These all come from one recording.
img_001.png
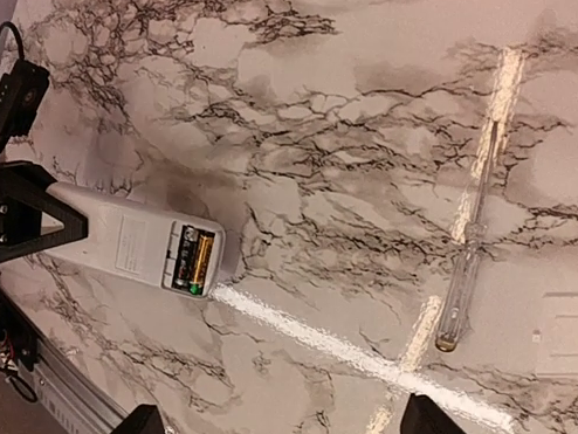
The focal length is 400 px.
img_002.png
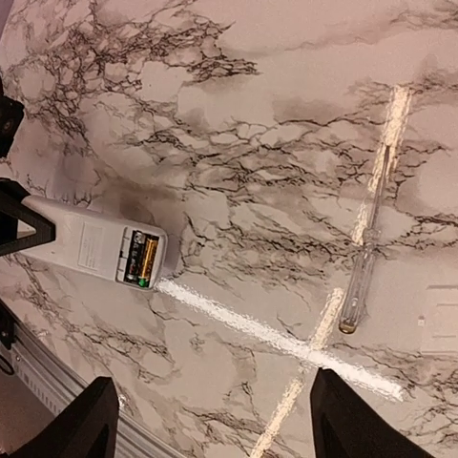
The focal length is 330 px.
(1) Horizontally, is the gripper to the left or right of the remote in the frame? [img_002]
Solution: right
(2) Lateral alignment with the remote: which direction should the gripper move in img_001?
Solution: left
